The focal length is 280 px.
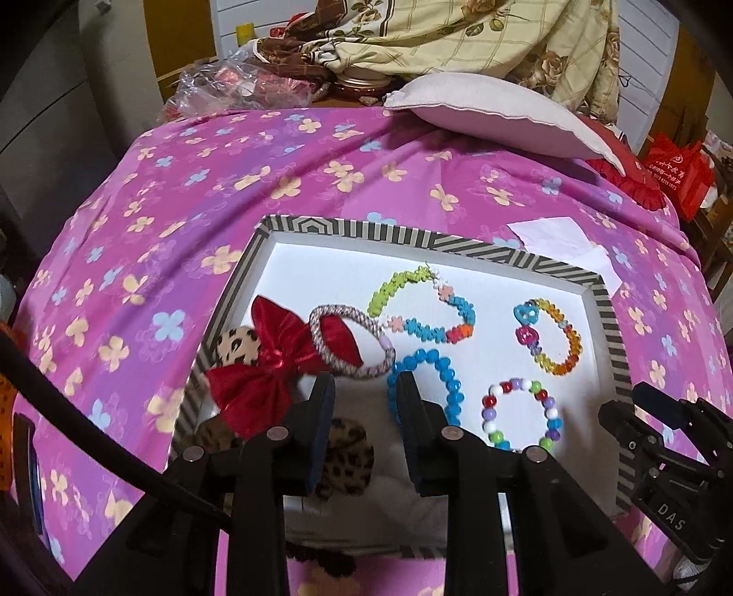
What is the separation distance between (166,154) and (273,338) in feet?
1.59

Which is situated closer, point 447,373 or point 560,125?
point 447,373

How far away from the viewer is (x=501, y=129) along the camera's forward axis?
0.32m

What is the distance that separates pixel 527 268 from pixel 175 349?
12.61 inches

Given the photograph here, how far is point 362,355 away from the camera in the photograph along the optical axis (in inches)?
7.92

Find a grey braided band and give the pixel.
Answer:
(350,341)

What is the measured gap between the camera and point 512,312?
8.77 inches

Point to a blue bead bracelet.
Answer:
[423, 384]

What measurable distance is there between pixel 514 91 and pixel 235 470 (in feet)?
1.71

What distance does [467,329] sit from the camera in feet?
0.69

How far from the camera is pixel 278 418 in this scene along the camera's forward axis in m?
0.14

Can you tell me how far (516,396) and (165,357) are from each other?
288 mm

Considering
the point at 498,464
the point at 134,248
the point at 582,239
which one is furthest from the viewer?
the point at 582,239

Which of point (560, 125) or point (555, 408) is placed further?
point (560, 125)

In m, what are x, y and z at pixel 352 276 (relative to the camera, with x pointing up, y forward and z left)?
(0.026, 0.237, 0.012)

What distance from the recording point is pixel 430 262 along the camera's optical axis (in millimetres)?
244

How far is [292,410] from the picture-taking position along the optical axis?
0.09 m

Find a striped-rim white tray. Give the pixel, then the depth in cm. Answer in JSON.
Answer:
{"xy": [462, 245], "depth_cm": 22.1}

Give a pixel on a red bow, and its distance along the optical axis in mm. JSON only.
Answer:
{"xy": [270, 366], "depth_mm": 159}

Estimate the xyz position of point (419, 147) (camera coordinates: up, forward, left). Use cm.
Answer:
(23.0, 35.3, -7.5)

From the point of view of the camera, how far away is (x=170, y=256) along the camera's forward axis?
0.758ft

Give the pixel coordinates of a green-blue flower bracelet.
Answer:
(423,301)

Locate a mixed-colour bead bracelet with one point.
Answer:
[521, 420]
